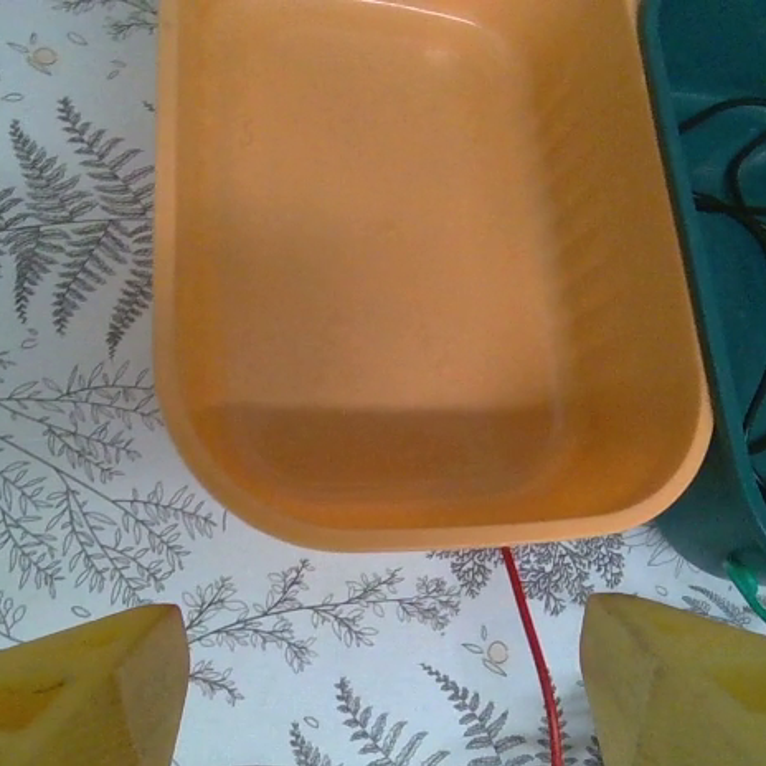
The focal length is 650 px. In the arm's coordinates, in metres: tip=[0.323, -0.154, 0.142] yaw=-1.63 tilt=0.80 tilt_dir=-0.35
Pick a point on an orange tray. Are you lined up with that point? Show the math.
Orange tray: pixel (416, 297)
Where the gripper would land if lowered vertically: (277, 615)
Gap right in the image: about 0.049 m
Gap up in the image: about 0.114 m
Image right, in the arm's axes = (cos(yaw), sin(yaw)) = (cos(-1.63), sin(-1.63)) = (-0.059, -0.998)
Image up, in the arm's axes = (-sin(yaw), cos(yaw)) = (0.998, -0.059)
Move = gap right * image right + gap up * image up = 0.049 * (-0.059, -0.998) + 0.114 * (0.998, -0.059) = (0.111, -0.056) m
New position = tip + move = (0.323, -0.154) + (0.111, -0.056) = (0.434, -0.210) m
Distance to move = sqrt(0.111^2 + (-0.056)^2) = 0.124 m
Lined up (within 0.02 m)? 0.124 >= 0.02, so no
